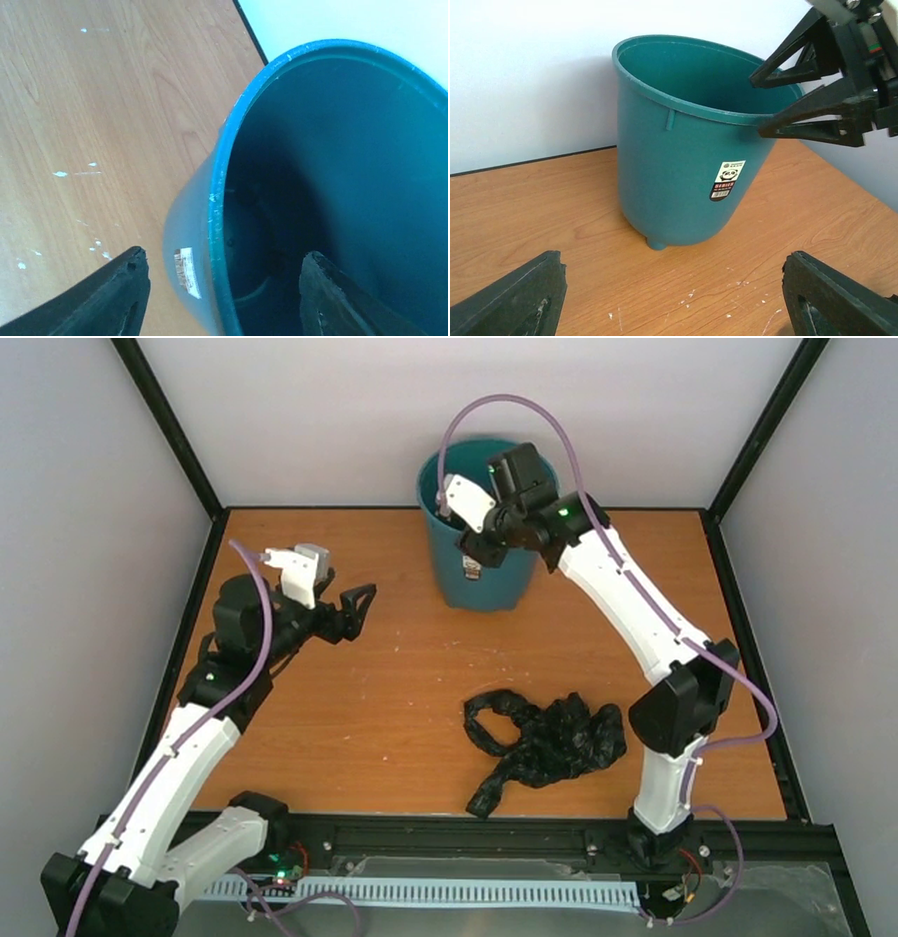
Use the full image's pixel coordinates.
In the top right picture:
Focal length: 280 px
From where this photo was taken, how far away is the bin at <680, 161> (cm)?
31.0cm.
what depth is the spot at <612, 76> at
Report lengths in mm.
549mm.
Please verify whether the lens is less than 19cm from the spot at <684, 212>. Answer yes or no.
No.
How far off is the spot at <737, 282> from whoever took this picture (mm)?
431mm.
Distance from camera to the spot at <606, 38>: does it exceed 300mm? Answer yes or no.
Yes.
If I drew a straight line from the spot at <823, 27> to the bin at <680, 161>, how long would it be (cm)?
17.8cm.
